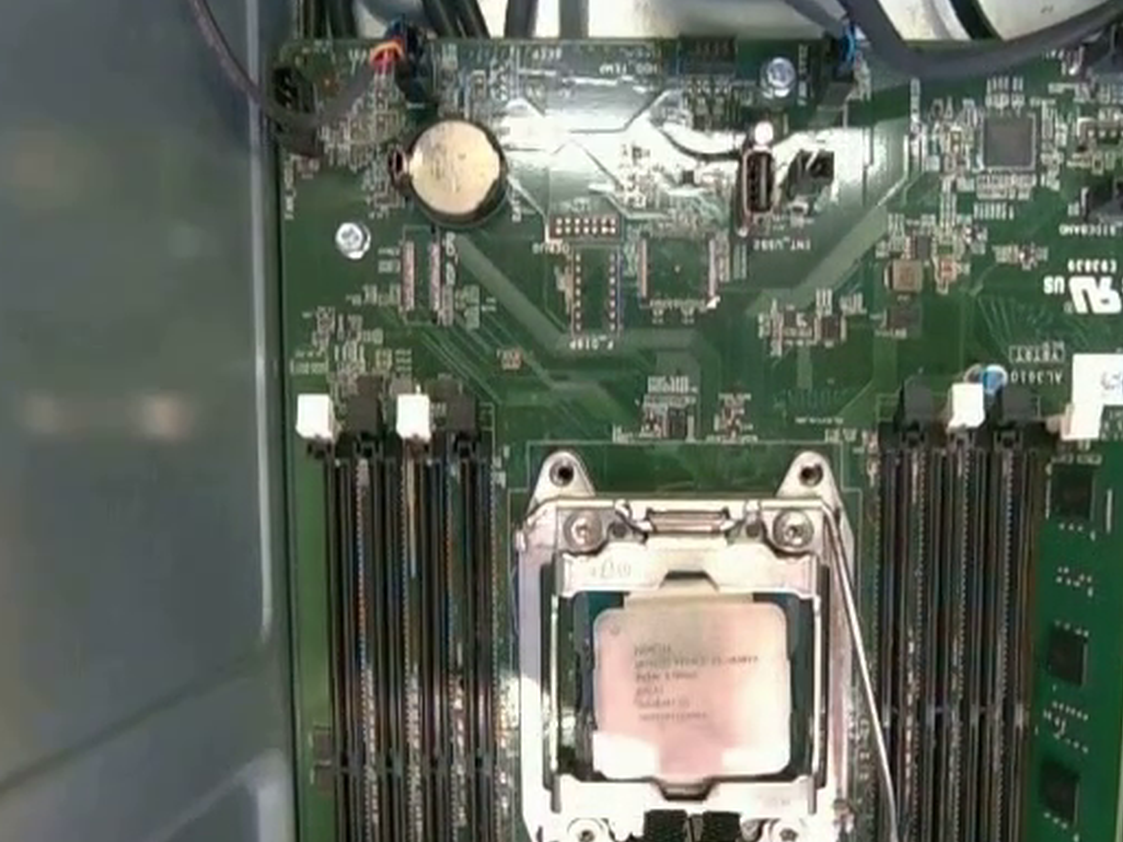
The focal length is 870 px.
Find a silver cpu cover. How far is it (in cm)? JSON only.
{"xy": [681, 622], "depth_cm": 19.1}
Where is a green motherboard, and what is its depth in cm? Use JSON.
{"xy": [1032, 307], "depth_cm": 19.5}
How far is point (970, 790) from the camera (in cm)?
20.0
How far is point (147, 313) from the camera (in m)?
0.145
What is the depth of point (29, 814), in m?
0.117
